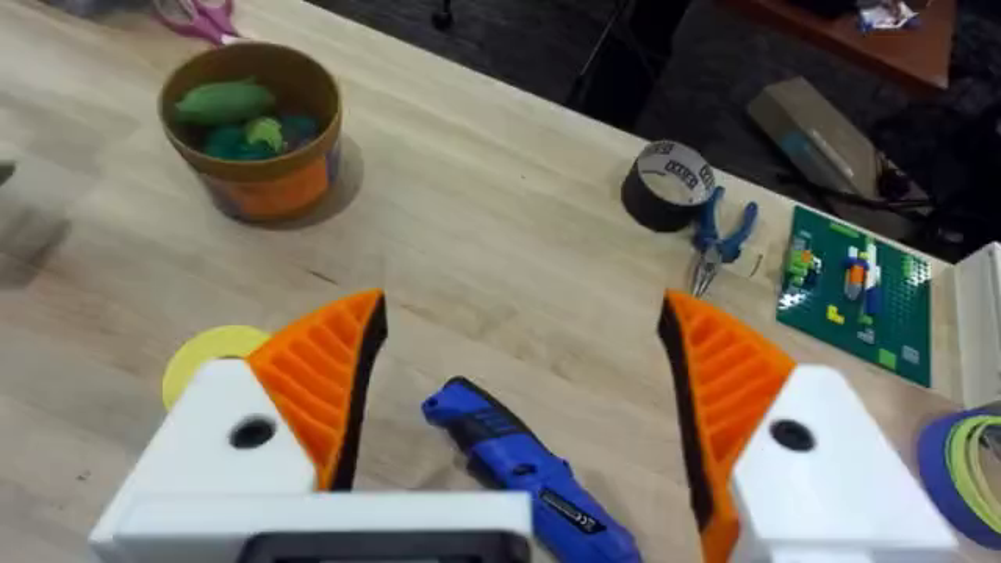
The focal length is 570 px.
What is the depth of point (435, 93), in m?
0.64
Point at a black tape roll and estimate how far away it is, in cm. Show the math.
Location: (665, 208)
Endpoints: (643, 224), (689, 149)
Span in the image = √((689 − 643)² + (224 − 149)²) = 88 px
Physical span ≈ 9.4 cm
Distance = focal length × physical span / span in the image = 570 × 9.4 / 88 = 60.9 cm
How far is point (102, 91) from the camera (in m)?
0.56
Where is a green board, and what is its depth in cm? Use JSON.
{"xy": [887, 338], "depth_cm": 57.2}
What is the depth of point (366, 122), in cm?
60.1
